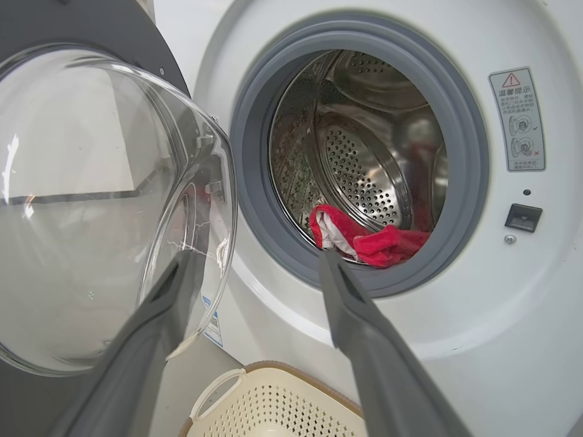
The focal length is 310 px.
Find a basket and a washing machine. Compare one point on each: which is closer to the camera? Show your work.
Basket: at (280, 404), depth ≈ 56.6 cm
Washing machine: at (477, 78), depth ≈ 25.3 cm
Compare the depths: 25.3 < 56.6
Closer to the camera: washing machine
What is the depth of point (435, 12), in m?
0.255
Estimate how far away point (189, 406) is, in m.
0.637
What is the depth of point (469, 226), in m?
0.298
